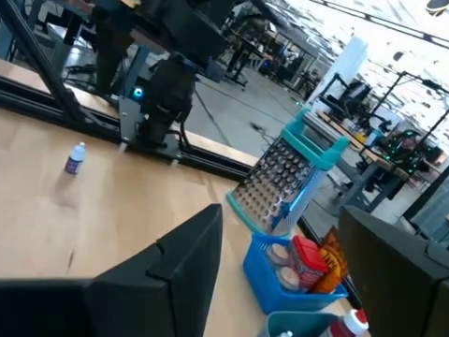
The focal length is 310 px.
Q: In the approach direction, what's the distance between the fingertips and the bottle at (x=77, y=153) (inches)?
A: 12.5 inches
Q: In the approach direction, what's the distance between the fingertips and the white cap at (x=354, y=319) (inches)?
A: 7.2 inches
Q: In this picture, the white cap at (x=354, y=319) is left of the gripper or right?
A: right
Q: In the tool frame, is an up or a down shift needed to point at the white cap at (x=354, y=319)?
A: down
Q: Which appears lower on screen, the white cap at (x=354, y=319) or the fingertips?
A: the white cap at (x=354, y=319)
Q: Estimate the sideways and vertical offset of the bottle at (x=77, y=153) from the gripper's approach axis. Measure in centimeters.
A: left: 26.8 centimeters, then down: 8.0 centimeters
